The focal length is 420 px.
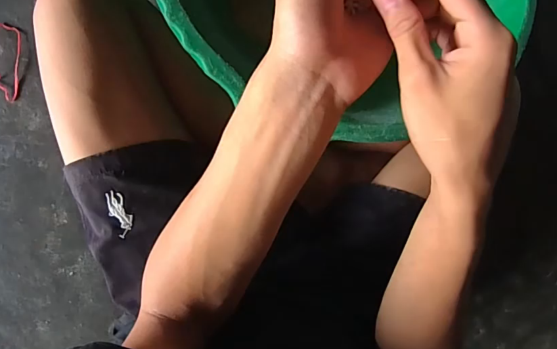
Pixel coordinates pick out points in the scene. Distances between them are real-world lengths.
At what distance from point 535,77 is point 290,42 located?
2.311ft

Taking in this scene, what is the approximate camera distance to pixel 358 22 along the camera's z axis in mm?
234

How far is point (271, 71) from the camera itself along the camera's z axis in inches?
8.79

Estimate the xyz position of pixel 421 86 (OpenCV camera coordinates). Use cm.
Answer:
(7.6, -4.6, 20.8)

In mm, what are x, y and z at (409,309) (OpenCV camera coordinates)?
(103, 107, 306)

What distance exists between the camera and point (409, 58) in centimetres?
21.2

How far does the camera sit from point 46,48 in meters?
0.35

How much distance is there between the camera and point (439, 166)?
218 millimetres

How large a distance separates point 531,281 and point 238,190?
766 millimetres

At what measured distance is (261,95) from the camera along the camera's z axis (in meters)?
0.23

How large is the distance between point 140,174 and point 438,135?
10.64 inches

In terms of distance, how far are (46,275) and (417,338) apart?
53.6 cm

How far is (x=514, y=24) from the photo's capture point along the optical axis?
16.54 inches

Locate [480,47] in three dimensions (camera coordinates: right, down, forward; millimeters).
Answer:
(104, -64, 188)

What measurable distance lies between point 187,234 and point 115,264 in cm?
13.6

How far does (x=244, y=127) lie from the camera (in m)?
0.24

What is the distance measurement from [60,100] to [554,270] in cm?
94.4

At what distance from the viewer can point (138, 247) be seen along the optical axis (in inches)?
14.55
